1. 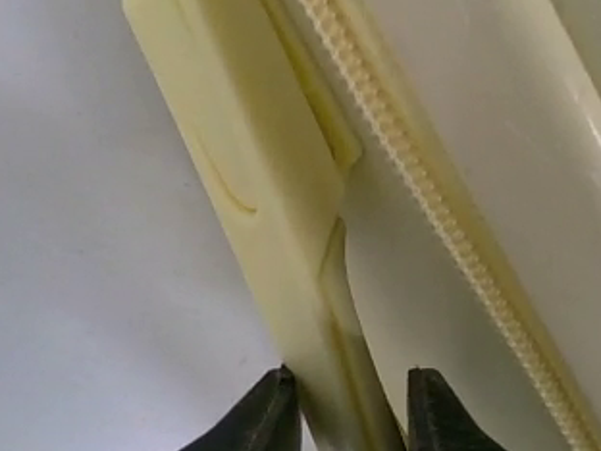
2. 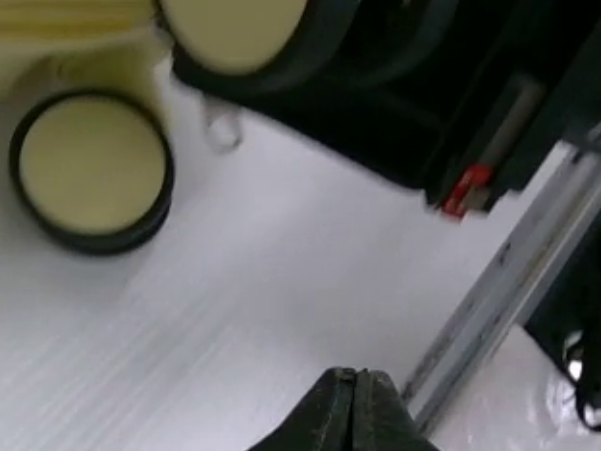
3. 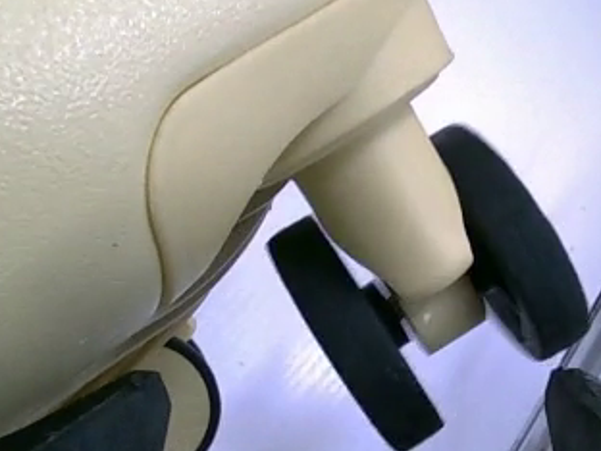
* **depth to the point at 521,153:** 42.3 cm.
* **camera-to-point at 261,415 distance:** 33.6 cm.
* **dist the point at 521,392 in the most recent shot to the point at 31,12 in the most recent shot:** 37.7 cm.
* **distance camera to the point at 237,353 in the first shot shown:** 19.4 cm.
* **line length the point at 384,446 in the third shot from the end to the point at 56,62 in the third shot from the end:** 11.7 cm.
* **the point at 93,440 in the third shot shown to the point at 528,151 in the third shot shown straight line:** 36.1 cm.
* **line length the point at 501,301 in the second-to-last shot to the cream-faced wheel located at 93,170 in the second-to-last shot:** 22.1 cm.
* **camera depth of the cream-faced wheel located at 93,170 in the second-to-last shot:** 29.0 cm.
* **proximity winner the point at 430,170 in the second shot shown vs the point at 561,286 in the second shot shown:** The point at 430,170 in the second shot shown.
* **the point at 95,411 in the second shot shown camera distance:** 28.2 cm.
